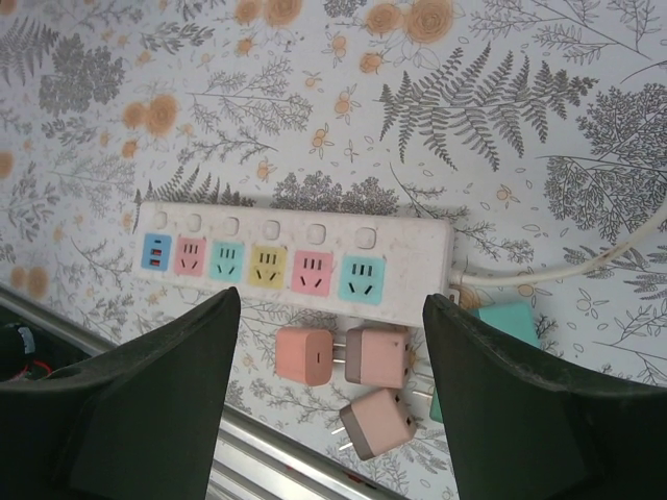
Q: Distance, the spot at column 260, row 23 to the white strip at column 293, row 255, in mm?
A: 243mm or so.
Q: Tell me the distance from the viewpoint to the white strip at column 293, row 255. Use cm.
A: Somewhere near 33.3cm.
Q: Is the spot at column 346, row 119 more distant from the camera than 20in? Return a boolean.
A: false
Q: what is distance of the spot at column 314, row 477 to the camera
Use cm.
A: The camera is 34.4cm from the spot at column 314, row 477.
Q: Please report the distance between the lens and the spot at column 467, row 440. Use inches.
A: The spot at column 467, row 440 sits about 4.0in away.
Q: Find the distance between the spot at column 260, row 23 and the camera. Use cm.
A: I'd estimate 40.4cm.
